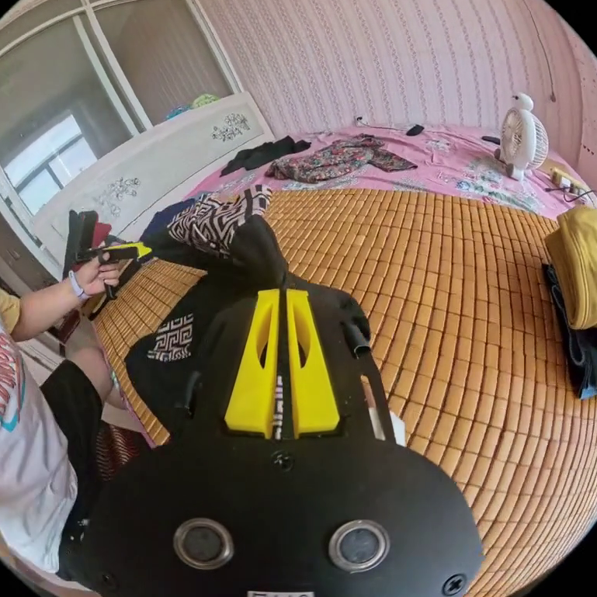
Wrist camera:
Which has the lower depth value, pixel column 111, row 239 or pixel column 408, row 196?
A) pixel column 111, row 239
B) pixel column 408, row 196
B) pixel column 408, row 196
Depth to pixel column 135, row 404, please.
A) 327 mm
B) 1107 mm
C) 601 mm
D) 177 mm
A) 327 mm
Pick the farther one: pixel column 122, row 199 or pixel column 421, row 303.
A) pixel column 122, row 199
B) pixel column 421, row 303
A) pixel column 122, row 199
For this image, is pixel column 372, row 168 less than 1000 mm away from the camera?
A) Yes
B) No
A) Yes
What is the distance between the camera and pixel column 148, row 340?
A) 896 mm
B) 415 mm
B) 415 mm
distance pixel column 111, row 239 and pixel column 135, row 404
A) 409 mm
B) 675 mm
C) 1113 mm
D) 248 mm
B) 675 mm
